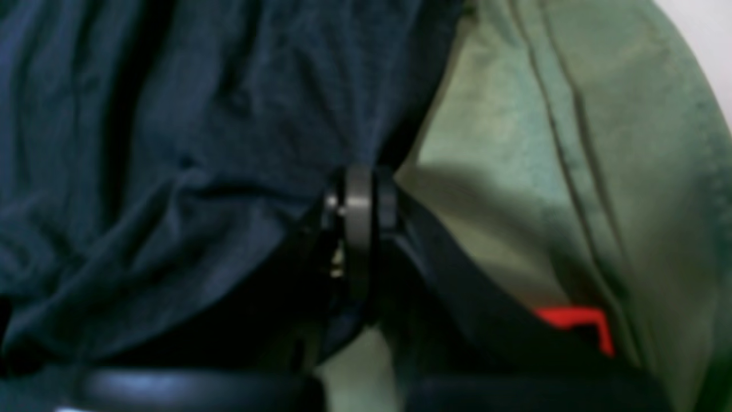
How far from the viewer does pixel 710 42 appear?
0.112 metres

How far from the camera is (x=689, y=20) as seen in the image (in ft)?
0.374

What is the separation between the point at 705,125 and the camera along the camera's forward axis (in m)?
0.106

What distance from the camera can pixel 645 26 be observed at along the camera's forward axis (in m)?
0.116

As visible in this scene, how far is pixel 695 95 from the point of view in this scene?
10.8cm

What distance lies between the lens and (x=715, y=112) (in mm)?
106

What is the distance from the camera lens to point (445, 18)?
0.426 ft

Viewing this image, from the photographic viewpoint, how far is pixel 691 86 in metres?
0.109
